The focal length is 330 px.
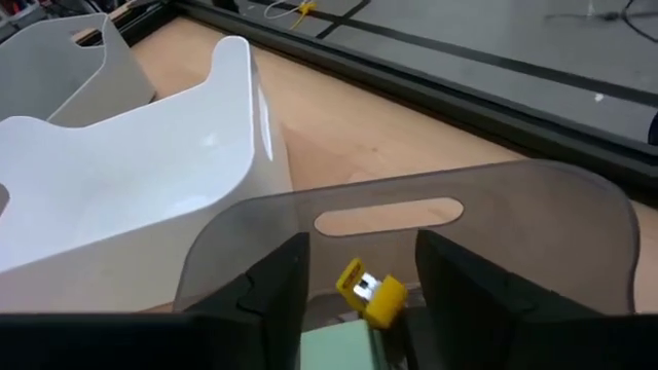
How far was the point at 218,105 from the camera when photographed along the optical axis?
24.6 cm

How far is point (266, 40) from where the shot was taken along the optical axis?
1.140 feet

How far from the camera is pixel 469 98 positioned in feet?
0.72

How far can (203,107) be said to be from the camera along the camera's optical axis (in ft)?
0.81

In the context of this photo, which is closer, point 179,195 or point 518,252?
point 518,252

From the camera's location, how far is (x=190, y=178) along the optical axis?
26.4 cm

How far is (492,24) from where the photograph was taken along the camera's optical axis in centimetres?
175.5

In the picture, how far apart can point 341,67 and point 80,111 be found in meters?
0.23

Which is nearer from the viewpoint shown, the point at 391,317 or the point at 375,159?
the point at 391,317

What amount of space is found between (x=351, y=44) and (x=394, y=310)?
79.47 inches

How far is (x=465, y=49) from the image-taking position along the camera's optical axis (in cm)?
168.4

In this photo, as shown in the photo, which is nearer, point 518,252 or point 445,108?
point 518,252

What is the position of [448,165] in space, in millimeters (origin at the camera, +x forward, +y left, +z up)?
(208, -74, 13)

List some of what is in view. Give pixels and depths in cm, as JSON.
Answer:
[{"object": "pale green stapler", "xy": [334, 344], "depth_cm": 12.6}, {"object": "yellow stapler", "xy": [371, 291], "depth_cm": 13.5}]

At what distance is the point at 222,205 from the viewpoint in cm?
13.3

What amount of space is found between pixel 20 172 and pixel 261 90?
7.02 inches

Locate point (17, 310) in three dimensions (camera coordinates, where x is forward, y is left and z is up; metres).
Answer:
(0.170, 0.160, -0.064)

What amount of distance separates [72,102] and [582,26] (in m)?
2.07
